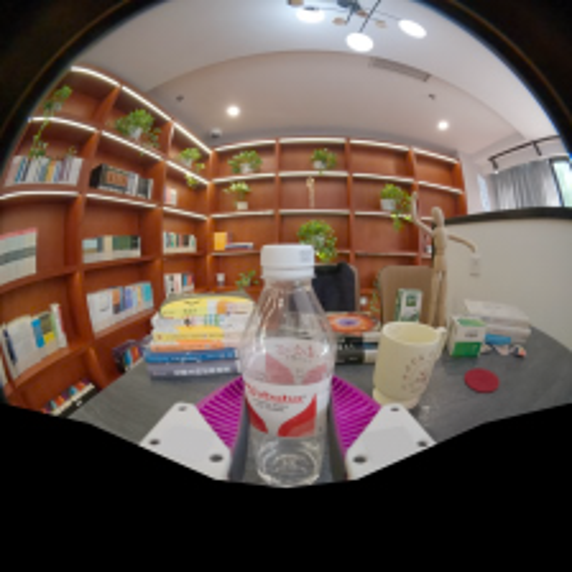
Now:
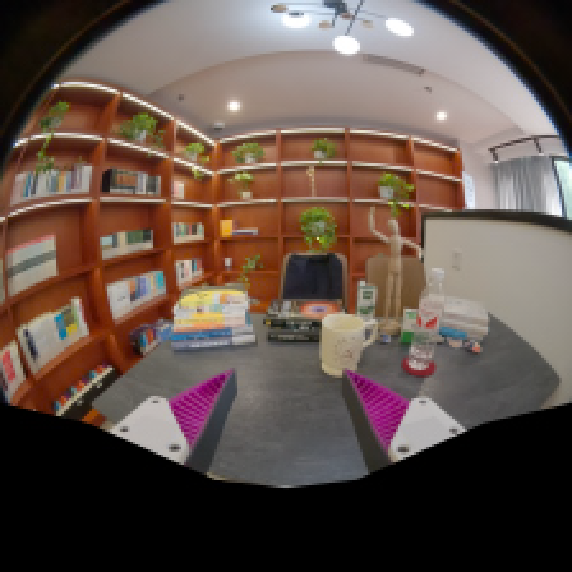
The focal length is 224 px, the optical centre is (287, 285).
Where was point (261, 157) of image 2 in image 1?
[259, 166]
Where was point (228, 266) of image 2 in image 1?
[221, 282]
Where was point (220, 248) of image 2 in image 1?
[213, 263]
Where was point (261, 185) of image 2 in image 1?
[258, 196]
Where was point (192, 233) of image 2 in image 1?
[184, 245]
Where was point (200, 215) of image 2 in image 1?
[193, 226]
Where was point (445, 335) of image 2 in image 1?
[490, 343]
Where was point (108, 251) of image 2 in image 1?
[91, 255]
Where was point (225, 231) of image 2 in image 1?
[219, 244]
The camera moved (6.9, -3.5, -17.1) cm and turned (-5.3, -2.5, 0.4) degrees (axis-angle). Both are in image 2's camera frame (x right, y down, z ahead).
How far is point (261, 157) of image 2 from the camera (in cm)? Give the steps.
Match in image 1: (259, 166)
Lens distortion: too large to triangulate
Estimated depth ≈ 233.0 cm
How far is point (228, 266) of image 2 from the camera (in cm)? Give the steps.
Match in image 1: (221, 282)
Lens distortion: small
Without the rotation = (221, 282) rotated by (5.3, 2.5, -0.4) degrees = (231, 262)
Disparity in y = 262 - 266 = -4 px, too small to triangulate
Estimated depth ≈ 287.6 cm
